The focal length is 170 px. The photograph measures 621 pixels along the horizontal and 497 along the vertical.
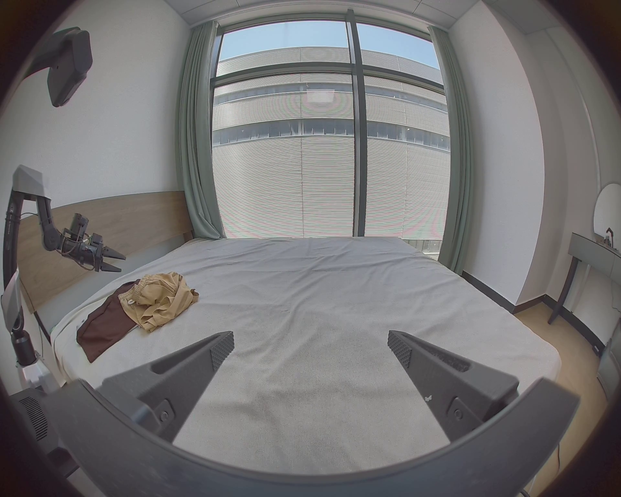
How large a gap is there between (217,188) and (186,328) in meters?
1.38

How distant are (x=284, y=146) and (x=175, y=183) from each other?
3.501 feet

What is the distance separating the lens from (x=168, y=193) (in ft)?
3.67

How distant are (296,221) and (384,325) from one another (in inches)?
50.06

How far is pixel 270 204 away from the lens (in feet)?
4.92

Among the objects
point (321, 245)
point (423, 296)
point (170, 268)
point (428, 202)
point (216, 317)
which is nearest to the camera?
point (216, 317)

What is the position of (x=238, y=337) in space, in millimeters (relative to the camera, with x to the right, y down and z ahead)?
(-201, 250, 414)

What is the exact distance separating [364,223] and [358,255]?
563 mm

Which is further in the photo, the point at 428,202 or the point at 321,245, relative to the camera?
the point at 428,202

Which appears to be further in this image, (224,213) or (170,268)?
(224,213)

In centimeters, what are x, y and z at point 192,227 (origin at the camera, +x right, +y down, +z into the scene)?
(-115.5, -20.4, 143.8)

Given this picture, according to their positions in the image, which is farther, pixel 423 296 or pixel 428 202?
pixel 428 202

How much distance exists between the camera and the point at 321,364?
33.6cm

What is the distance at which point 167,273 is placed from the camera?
74.9 cm

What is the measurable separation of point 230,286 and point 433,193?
1.84m

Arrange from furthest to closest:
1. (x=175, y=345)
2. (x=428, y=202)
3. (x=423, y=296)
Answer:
1. (x=428, y=202)
2. (x=423, y=296)
3. (x=175, y=345)

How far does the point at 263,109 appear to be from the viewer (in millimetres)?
1248

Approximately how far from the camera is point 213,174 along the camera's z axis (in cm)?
128.7

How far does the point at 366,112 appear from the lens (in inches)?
47.16

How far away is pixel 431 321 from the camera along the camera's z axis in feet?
1.39

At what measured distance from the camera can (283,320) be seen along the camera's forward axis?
484 millimetres

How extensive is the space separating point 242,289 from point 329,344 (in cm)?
43.0

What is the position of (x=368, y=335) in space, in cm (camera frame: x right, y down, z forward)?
(15.8, 23.4, 41.0)
